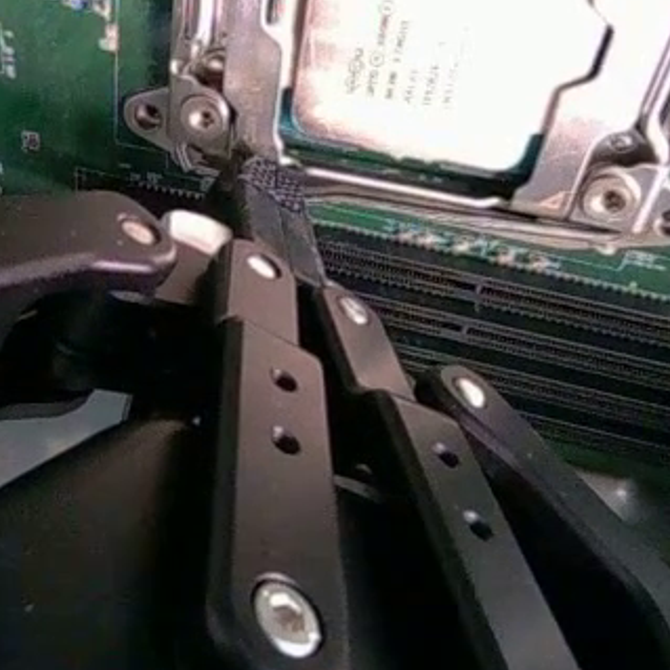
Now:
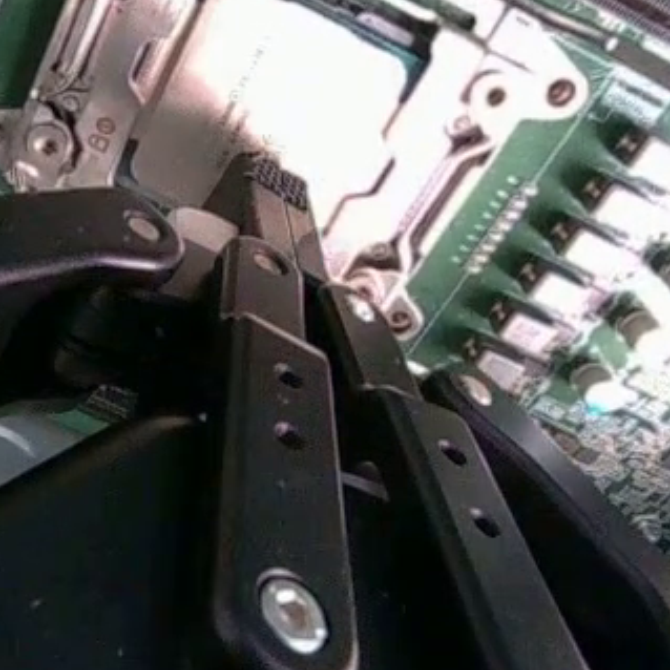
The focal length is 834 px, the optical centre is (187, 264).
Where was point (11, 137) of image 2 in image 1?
[168, 117]
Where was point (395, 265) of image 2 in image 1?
[648, 156]
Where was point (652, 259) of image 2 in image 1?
out of view
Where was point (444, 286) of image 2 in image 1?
out of view
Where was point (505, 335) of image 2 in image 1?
out of view
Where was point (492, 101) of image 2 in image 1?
out of view
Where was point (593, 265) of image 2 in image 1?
out of view
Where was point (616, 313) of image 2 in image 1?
out of view
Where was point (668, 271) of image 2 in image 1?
out of view
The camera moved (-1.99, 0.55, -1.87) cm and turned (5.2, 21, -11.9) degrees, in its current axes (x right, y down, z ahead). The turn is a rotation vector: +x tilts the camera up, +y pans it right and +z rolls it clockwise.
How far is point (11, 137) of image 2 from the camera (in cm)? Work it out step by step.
Match in image 1: (168, 117)
Lens distortion: small
With the camera's turn undone = (168, 117) rotated by (-5.2, -21, 11.9) degrees = (-125, 152)
Shift in x = -125 − 11 = -136 px
Pixels from centre = -125 − 187 = -312 px
Depth = (focal length × move right − pixels from centre × move ahead) ÷ shift = (834 × (-1.99) − (-312) × (-1.87)) ÷ (-136) = (-1659.66 − 583.44) ÷ (-136) = -2243.1 ÷ (-136) = 16.5 cm
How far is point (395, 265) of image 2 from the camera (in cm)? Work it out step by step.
Match in image 1: (648, 156)
Lens distortion: small
With the camera's turn undone = (648, 156) rotated by (-5.2, -21, 11.9) degrees = (307, 297)
Shift in x = 307 − 395 = -88 px
Pixels from centre = 307 − 187 = 120 px
Depth = (focal length × move right − pixels from centre × move ahead) ÷ shift = (834 × (-1.99) − 120 × (-1.87)) ÷ (-88) = (-1659.66 − (-224.4)) ÷ (-88) = -1435.26 ÷ (-88) = 16.3 cm
